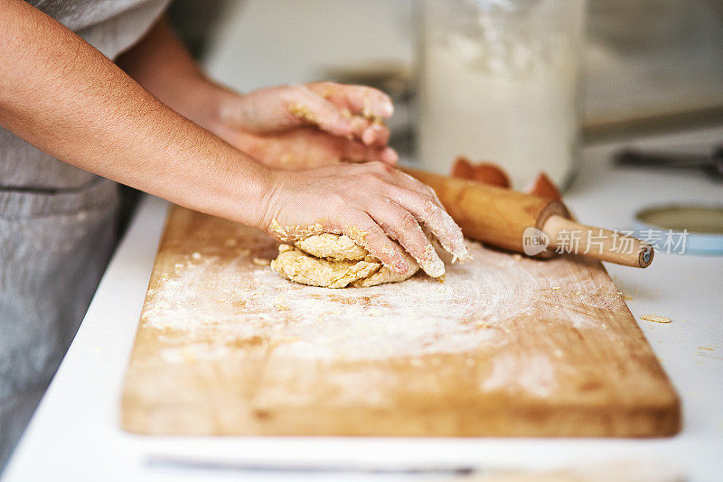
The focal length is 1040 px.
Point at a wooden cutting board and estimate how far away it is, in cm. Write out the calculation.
Location: (383, 347)
Edge pixels: (139, 334), (659, 366)
Apparent span = √((659 - 139)² + (366 - 334)²) = 521 px
True span ≈ 35.8 cm
Distance from the camera = focal length × true span / apparent span = 1040 × 35.8 / 521 = 71.5 cm
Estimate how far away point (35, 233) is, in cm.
96.8
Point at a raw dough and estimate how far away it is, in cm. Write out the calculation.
Location: (334, 264)
Edge pixels: (271, 262), (416, 271)
Apparent span = √((416 - 271)² + (271 - 262)²) = 145 px
True span ≈ 11.6 cm
Distance from the camera = focal length × true span / apparent span = 1040 × 11.6 / 145 = 83.2 cm
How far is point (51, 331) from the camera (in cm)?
100.8
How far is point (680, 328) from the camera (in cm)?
80.0
